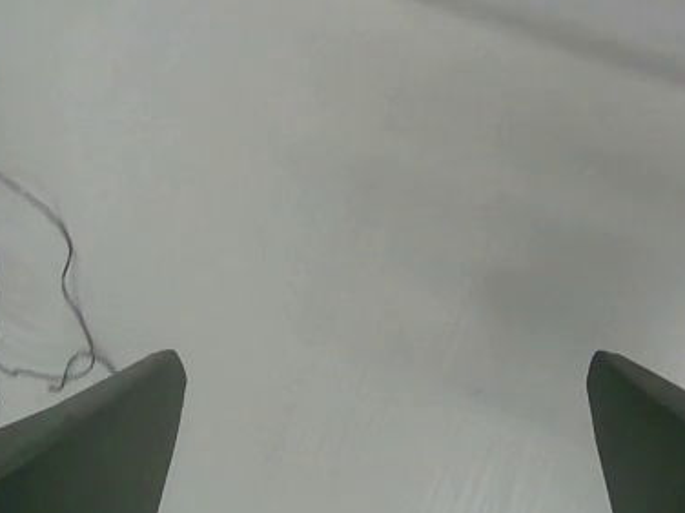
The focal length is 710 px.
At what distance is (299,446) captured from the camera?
0.361 metres

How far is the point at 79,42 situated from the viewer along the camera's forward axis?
41.7cm

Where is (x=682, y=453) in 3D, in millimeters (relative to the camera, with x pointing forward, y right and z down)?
(98, 50, 29)

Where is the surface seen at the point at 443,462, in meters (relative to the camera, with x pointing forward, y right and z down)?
(0.332, 0.049, 0.099)

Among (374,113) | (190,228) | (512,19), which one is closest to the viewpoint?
(512,19)

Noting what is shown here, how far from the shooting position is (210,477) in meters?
0.381

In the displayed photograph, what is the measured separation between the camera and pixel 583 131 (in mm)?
313

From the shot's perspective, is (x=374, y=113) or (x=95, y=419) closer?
(x=95, y=419)

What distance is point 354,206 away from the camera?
0.353m

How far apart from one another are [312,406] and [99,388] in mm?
242

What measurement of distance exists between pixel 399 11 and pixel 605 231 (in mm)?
144

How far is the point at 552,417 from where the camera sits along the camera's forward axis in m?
0.313

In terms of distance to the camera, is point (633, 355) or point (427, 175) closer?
point (633, 355)

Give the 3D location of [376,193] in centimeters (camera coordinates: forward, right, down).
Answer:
(34.9, 1.7, -3.1)

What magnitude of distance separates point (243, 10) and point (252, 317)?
6.32 inches

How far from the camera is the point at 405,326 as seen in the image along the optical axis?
1.119ft

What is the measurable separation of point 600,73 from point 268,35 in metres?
0.167

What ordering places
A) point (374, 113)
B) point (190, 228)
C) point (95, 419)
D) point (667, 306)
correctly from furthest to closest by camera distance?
point (190, 228), point (374, 113), point (667, 306), point (95, 419)

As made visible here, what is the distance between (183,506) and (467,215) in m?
0.223

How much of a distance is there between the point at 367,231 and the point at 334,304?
1.58 inches

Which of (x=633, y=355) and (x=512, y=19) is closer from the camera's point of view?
(x=633, y=355)

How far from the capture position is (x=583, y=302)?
1.018ft

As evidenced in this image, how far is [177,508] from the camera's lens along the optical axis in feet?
1.276
